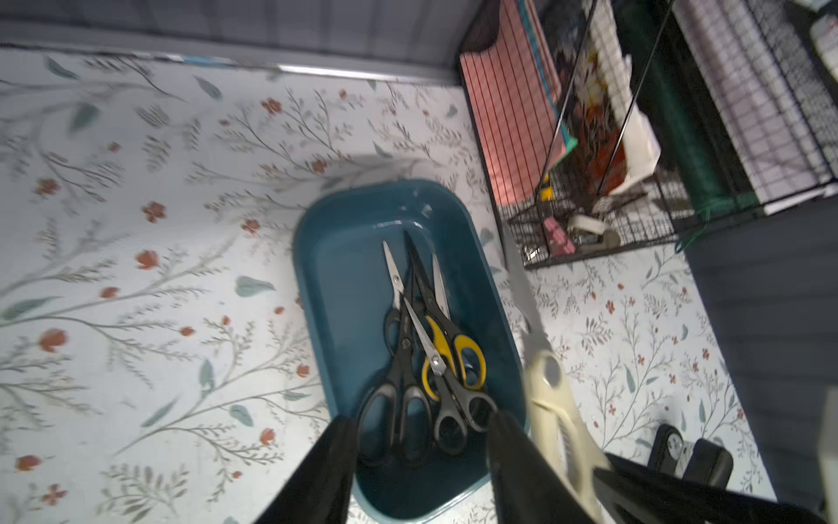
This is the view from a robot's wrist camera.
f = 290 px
The cream shears seen at [551, 399] are positioned to the gripper's right.
The forward distance from the fingertips along the tool axis to the cream shears seen at [551, 399] is 3.6 cm.
